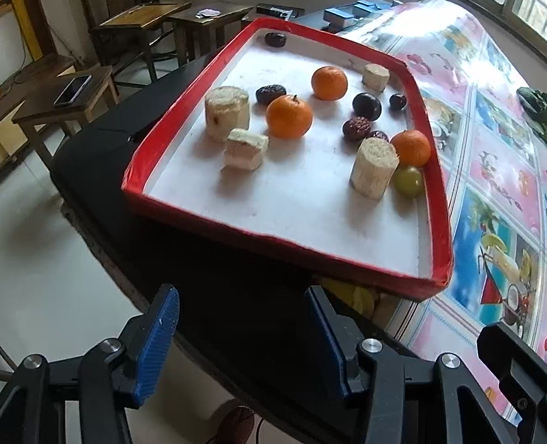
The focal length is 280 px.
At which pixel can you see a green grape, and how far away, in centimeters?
[408,182], 19.5 centimeters

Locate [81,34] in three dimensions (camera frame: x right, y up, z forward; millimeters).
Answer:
(-1252, 1285, 1254)

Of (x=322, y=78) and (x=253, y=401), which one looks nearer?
(x=253, y=401)

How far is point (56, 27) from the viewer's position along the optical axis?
41.72 inches

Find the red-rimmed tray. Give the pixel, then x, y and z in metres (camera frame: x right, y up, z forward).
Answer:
(439, 201), at (0.121, 0.014, 0.180)

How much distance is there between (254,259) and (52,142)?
1561 millimetres

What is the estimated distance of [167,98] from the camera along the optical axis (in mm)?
241

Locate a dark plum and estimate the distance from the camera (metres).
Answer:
(367, 106), 0.235 metres

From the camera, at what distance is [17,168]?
41.01 inches

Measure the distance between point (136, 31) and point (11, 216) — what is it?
106.3 cm

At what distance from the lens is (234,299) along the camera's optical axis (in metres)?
0.16

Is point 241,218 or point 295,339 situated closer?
point 295,339

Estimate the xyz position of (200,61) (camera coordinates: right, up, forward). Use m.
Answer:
(-0.081, 0.187, 0.283)

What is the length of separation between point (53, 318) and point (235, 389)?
3.266 ft

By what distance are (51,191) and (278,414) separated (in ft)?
4.47

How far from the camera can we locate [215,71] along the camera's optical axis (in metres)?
0.23

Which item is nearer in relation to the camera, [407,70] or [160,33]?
[407,70]

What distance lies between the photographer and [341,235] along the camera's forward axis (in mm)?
180

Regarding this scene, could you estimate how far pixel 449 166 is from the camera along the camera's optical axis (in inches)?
9.61

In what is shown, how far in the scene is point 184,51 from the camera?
1.23 m
